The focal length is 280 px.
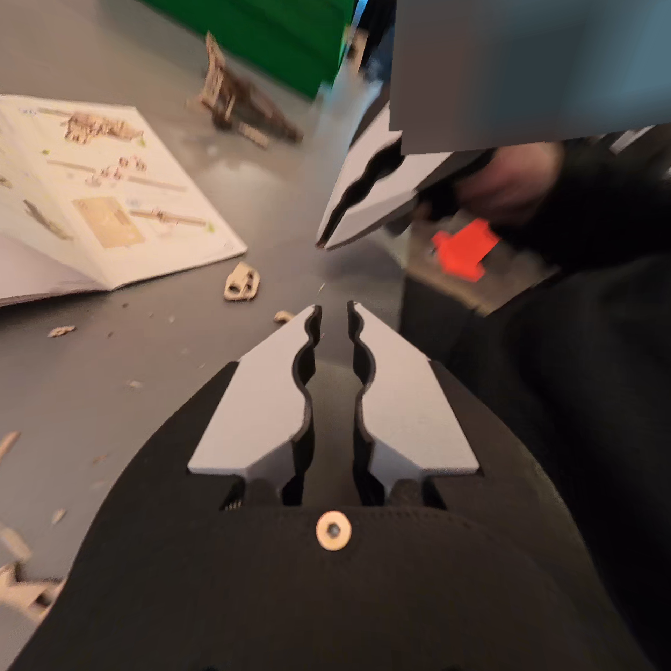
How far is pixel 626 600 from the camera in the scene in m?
0.11

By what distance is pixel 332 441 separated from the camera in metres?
0.17

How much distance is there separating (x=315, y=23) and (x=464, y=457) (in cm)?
47.0

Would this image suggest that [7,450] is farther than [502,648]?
Yes

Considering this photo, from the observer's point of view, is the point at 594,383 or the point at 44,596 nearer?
the point at 44,596

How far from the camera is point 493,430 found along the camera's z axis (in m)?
0.07

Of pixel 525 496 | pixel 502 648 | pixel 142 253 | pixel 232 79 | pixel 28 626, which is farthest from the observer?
pixel 232 79

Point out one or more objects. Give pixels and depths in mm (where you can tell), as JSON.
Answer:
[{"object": "open instruction booklet", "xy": [108, 203], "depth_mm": 181}, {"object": "green bin", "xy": [272, 36], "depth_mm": 340}, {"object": "partly built wooden model", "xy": [236, 105]}]

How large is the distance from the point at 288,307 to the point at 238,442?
0.471 feet

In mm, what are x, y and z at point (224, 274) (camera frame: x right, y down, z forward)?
(-76, -42, 194)

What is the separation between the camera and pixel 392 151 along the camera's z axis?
0.18 m

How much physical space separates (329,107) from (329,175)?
17.8 cm

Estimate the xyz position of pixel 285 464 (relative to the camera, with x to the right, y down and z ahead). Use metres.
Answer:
(-0.012, 0.032, 0.069)

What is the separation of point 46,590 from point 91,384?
7.6cm

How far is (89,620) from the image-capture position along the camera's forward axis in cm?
4.0

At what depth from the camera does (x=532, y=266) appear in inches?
90.46

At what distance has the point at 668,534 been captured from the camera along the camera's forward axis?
10.1cm

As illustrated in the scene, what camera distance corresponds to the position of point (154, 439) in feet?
0.23
